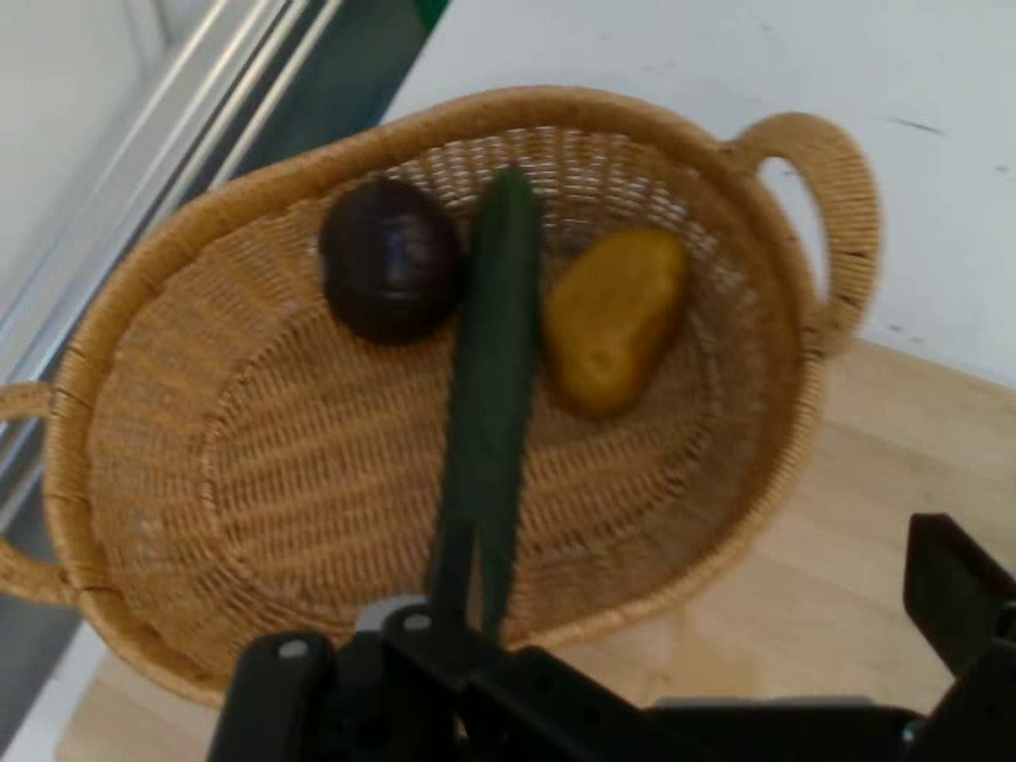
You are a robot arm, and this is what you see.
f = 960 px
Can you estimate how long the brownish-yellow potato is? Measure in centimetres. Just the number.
9.1
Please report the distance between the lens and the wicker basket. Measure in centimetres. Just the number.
51.1
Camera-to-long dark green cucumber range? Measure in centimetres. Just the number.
44.8
